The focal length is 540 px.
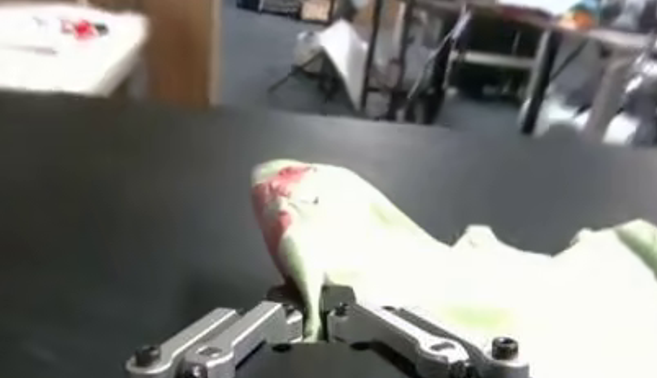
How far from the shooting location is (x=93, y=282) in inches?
11.36

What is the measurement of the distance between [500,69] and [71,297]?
4113 mm

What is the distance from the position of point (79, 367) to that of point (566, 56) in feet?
12.05

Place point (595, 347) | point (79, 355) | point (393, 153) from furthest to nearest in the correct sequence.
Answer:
point (393, 153)
point (595, 347)
point (79, 355)

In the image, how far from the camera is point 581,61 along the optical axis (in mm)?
3478

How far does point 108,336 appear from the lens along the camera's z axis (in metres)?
0.26

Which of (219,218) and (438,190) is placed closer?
(219,218)

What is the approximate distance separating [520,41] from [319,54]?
1525 millimetres

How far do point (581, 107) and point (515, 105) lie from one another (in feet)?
3.13

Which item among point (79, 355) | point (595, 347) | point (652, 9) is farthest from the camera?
point (652, 9)

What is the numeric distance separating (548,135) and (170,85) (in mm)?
2261

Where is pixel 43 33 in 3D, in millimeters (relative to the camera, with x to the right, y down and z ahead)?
(-404, -219, 719)

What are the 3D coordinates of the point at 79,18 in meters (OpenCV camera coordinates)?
(-0.406, -0.276, 0.831)

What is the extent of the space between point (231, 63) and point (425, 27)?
154.4cm

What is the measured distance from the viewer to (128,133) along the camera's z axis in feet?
1.56

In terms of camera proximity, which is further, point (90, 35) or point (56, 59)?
point (90, 35)

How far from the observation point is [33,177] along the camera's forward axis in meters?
0.38

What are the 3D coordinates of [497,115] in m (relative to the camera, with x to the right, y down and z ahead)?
(1.096, -0.483, 3.582)

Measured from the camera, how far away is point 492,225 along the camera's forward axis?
1.402 feet

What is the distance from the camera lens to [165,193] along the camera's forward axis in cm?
38.9

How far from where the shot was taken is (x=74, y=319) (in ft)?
0.85

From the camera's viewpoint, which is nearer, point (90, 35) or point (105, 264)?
point (105, 264)

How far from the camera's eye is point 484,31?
12.910 feet
